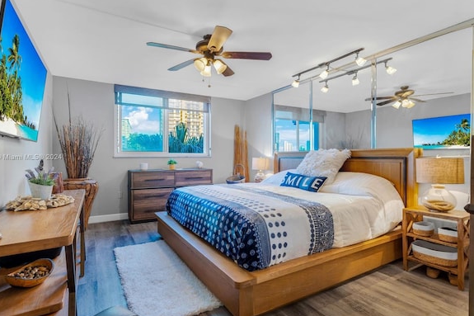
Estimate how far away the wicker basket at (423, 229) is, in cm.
230.5
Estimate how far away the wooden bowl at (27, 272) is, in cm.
119.6
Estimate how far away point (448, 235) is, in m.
2.123
